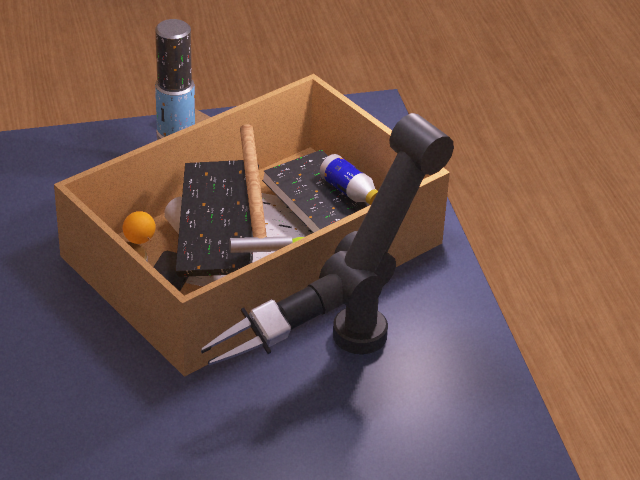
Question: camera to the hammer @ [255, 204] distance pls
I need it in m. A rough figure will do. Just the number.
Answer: 3.0

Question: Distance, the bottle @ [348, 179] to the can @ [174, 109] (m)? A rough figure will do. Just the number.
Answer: 0.4

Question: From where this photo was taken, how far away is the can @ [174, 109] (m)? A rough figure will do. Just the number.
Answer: 3.1

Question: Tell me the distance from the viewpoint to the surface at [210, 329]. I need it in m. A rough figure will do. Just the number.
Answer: 2.8

